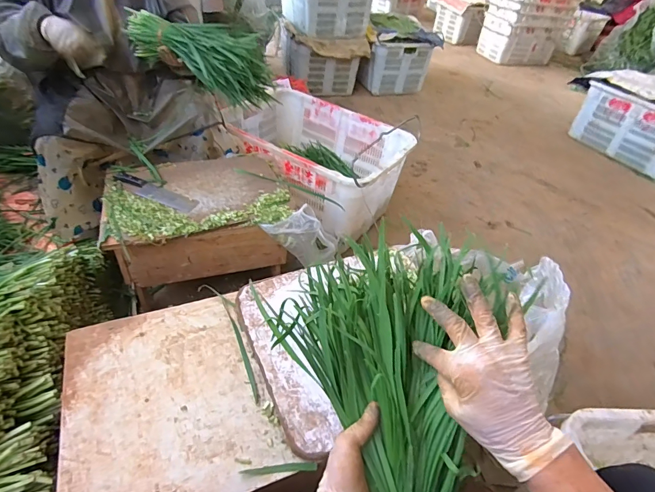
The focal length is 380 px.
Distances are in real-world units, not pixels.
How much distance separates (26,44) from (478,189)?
1828 millimetres

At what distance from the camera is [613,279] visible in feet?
5.21

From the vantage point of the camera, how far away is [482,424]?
1.265ft

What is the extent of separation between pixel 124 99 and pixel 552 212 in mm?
1874

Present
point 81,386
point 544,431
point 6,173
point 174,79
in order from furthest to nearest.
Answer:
point 6,173 → point 174,79 → point 81,386 → point 544,431

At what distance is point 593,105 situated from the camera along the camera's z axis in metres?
2.35

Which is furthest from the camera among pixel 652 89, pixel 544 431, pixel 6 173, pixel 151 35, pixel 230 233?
pixel 652 89

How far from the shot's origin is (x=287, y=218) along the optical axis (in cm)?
108.9

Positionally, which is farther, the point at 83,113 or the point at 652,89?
the point at 652,89

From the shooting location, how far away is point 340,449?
45.0 cm

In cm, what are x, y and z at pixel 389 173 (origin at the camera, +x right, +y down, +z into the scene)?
(22.1, -25.9, 137.4)

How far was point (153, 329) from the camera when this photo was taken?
0.78 metres

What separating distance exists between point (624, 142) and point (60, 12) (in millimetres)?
2750

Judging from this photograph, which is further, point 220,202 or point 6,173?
point 6,173

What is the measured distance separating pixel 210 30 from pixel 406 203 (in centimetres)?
109.5

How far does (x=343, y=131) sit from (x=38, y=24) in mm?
1055

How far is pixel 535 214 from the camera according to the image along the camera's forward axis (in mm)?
1828

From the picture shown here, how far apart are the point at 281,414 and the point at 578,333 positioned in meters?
1.14

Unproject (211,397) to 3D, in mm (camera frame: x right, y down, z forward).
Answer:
(-207, 268, 678)

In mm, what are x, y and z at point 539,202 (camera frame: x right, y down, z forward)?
(1027, -211, 1891)

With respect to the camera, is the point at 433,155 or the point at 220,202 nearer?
the point at 220,202

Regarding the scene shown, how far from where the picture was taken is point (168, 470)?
1.925ft

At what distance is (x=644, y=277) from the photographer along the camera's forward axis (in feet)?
5.34
